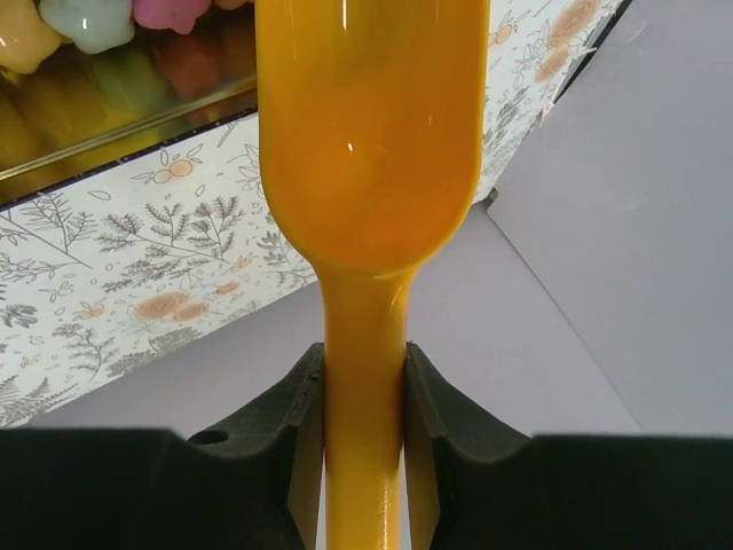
Estimate the camera's range to the spot at pixel (x=24, y=167). Answer in a sentence. Answer: It's 4.8 in away.
What is the true 3D distance from the spot at pixel (x=24, y=167) to the spot at pixel (x=143, y=163)? Tell me briefly. Answer: About 3.6 in.
What is the depth value of the spot at pixel (x=489, y=156)? Tell me briefly. Answer: Estimated at 16.9 in.
Is the spot at pixel (x=414, y=400) nearer the camera than the spot at pixel (x=85, y=423), or is it the reverse? Answer in a sentence. Answer: Pretty sure it's the spot at pixel (x=414, y=400).
What is the depth value of the spot at pixel (x=36, y=398)? Tell me briefly. Answer: Estimated at 14.8 in.
When you look at this picture and think about how far things are from the camera, which would you say is nearer, the spot at pixel (x=143, y=163) or the spot at pixel (x=498, y=213)? Tell me briefly. Answer: The spot at pixel (x=143, y=163), it seems.
